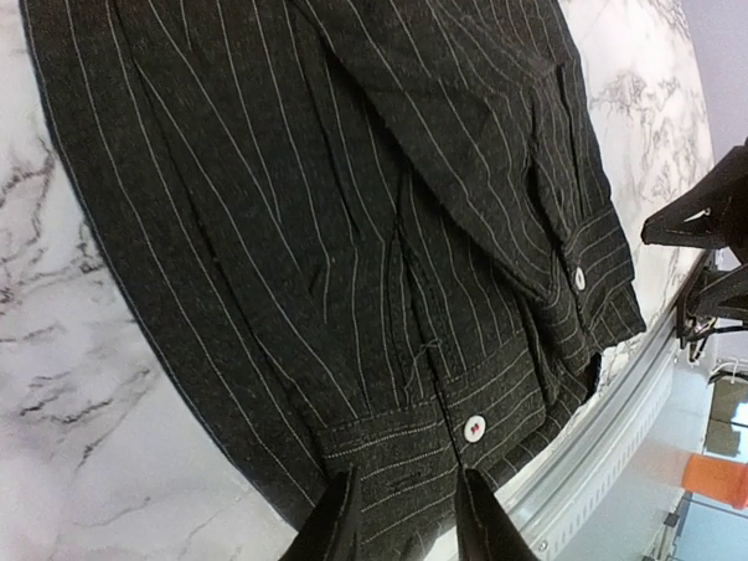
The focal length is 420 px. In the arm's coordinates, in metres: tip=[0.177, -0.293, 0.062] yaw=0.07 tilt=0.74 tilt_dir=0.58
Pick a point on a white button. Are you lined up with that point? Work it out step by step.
White button: at (475, 425)
Where the gripper would land if lowered vertically: (324, 427)
Gap right in the image ~ 0.067 m
Gap up in the image ~ -0.019 m
Image right, in the arm's axes = (cos(yaw), sin(yaw)) = (cos(0.07), sin(0.07)) = (0.998, 0.070)
Image up, in the arm's axes = (-sin(yaw), cos(yaw)) = (-0.070, 0.998)
Move = gap right * image right + gap up * image up = 0.067 * (0.998, 0.070) + (-0.019) * (-0.070, 0.998) = (0.068, -0.014) m
Goal = tip + move = (0.177, -0.293) + (0.068, -0.014) = (0.245, -0.307) m
Length of the move = sqrt(0.068**2 + (-0.014)**2) = 0.069 m
Lined up (within 0.02 m)? 0.069 >= 0.02, so no
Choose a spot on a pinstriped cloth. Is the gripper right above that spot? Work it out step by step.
Pinstriped cloth: at (340, 183)
Where the gripper would land if lowered vertically: (324, 427)
Gap right in the image ~ 0.011 m
Gap up in the image ~ 0.077 m
Image right, in the arm's axes = (cos(yaw), sin(yaw)) = (cos(0.07), sin(0.07)) = (0.998, 0.070)
Image up, in the arm's axes = (-sin(yaw), cos(yaw)) = (-0.070, 0.998)
Move = gap right * image right + gap up * image up = 0.011 * (0.998, 0.070) + 0.077 * (-0.070, 0.998) = (0.006, 0.078) m
Goal = tip + move = (0.177, -0.293) + (0.006, 0.078) = (0.183, -0.215) m
Length of the move = sqrt(0.006**2 + 0.078**2) = 0.078 m
Lined up (within 0.02 m)? 0.078 >= 0.02, so no
